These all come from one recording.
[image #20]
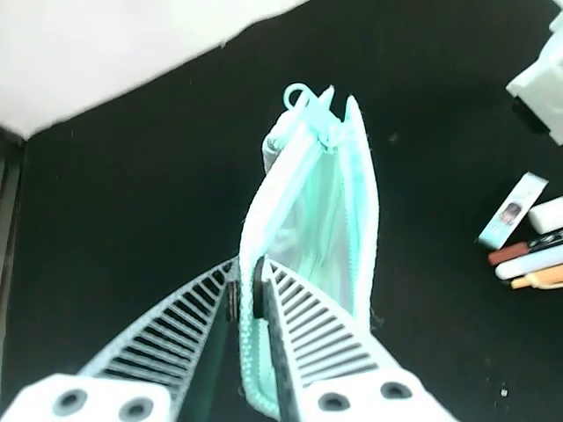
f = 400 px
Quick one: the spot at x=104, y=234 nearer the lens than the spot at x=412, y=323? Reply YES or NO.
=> NO
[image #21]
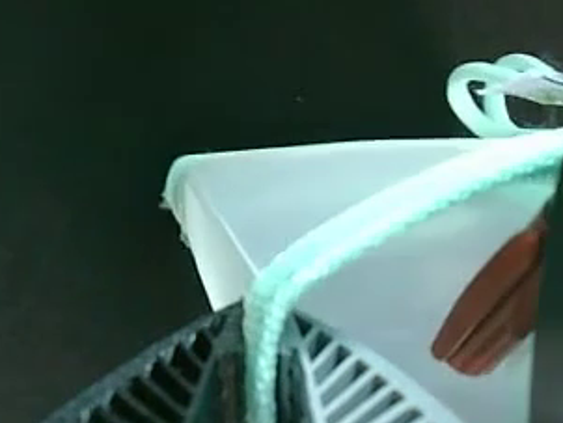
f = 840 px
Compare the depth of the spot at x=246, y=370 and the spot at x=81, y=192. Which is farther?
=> the spot at x=81, y=192
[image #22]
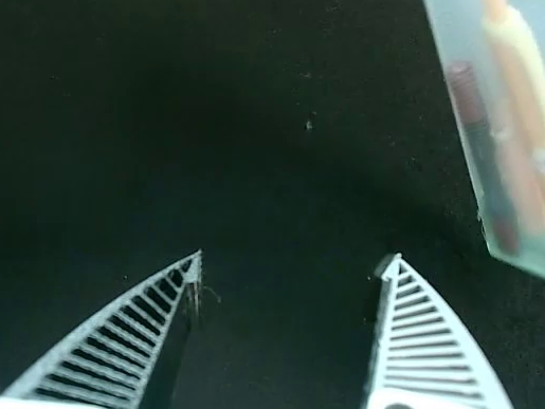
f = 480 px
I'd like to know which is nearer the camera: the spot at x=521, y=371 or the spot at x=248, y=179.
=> the spot at x=521, y=371
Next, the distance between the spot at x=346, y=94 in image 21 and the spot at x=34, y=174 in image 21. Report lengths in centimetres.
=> 11.6 cm
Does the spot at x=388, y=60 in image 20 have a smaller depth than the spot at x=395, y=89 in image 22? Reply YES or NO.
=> NO
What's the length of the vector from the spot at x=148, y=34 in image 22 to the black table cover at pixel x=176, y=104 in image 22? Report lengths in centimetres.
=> 7.1 cm
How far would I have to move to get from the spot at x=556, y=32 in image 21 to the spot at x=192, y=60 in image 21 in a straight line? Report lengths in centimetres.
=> 14.5 cm
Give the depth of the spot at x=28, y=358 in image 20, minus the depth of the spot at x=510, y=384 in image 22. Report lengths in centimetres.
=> 24.8 cm
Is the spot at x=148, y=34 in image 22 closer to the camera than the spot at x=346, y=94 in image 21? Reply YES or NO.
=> NO
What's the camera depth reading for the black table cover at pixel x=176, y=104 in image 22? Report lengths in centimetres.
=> 34.7 cm
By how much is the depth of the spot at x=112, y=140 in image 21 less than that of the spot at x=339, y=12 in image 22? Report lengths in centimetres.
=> 6.7 cm
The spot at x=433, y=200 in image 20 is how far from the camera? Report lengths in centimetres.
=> 33.4 cm
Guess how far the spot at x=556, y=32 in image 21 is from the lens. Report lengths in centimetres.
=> 33.2 cm
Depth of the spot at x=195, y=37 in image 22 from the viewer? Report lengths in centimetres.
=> 36.8 cm
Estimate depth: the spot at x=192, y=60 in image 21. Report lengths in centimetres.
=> 31.0 cm
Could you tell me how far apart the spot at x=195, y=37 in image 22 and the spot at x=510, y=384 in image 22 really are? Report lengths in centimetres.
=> 31.2 cm
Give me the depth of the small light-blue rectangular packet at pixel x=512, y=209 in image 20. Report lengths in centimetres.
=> 29.5 cm
